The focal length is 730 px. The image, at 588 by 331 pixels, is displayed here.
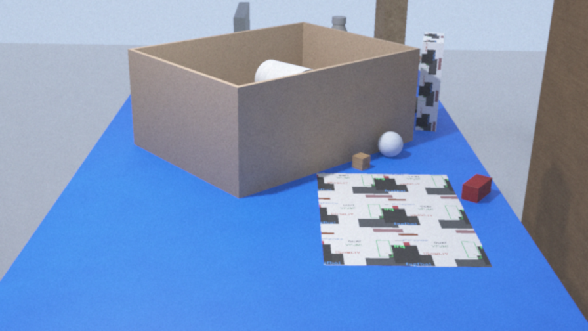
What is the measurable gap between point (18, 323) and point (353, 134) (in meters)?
0.629

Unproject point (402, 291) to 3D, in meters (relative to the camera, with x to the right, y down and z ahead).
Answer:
(0.126, 0.147, 0.855)

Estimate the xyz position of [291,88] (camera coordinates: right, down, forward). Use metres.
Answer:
(-0.004, -0.114, 1.095)

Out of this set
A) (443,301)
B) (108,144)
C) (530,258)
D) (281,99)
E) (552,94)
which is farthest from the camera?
(552,94)

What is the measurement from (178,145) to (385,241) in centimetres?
39.6

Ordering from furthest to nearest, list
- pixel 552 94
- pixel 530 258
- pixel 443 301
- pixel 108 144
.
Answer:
pixel 552 94 > pixel 108 144 > pixel 530 258 > pixel 443 301

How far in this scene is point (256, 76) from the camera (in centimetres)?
127.9

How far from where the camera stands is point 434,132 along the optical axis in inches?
54.44

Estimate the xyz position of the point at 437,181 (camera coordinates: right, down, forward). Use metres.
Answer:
(0.227, 0.025, 1.162)

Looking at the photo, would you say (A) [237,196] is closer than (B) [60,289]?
No

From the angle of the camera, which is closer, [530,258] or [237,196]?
[530,258]

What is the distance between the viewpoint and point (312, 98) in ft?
3.711

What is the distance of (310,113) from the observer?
3.733 feet

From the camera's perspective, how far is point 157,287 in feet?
2.800

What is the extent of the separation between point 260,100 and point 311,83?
3.94 inches

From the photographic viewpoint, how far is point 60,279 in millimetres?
867

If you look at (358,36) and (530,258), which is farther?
(358,36)

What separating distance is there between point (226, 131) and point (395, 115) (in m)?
0.349

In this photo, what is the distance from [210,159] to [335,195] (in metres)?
0.196

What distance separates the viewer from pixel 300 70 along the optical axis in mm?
1216

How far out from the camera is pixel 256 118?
1.065 metres

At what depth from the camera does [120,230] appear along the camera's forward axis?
3.240ft

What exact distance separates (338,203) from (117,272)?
0.346 m
